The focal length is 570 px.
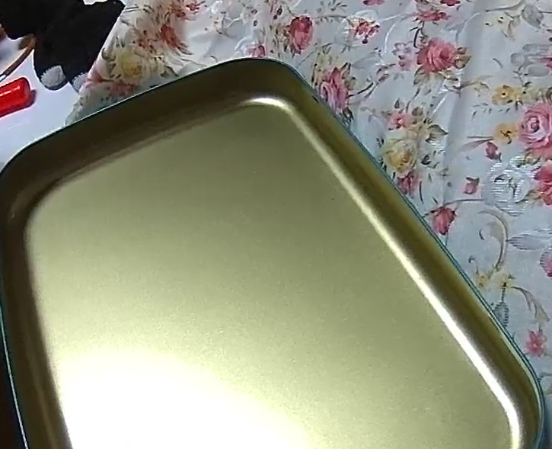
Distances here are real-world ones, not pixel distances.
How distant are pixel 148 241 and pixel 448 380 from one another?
17.3 centimetres

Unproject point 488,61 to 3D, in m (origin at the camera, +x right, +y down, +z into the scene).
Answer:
(0.102, -0.084, 0.262)

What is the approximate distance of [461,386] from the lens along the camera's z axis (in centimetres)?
22.4

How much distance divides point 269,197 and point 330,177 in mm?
35

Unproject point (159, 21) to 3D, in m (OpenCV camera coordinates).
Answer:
(-0.083, -0.143, 0.377)

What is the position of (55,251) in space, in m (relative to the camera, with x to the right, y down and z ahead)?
(-0.129, 0.011, 0.314)

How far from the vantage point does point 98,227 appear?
31.9 cm

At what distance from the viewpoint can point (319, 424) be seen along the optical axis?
227mm

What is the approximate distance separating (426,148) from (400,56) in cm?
6.1

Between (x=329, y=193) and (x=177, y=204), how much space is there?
0.09 metres

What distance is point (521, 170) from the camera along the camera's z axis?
22.5 centimetres

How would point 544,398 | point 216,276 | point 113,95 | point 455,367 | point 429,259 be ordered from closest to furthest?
point 544,398 < point 455,367 < point 429,259 < point 216,276 < point 113,95

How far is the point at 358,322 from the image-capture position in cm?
25.4

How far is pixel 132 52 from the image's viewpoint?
0.34 metres

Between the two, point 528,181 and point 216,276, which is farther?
point 216,276

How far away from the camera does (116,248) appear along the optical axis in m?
0.31

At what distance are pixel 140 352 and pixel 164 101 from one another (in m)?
0.16

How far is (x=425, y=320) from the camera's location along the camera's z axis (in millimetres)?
247

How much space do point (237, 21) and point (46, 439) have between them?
29.9cm

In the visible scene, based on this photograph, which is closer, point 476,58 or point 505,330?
point 505,330

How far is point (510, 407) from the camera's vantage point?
21.2cm

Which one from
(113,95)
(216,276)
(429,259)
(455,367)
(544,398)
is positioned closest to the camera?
(544,398)

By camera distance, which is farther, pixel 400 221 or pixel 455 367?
pixel 400 221
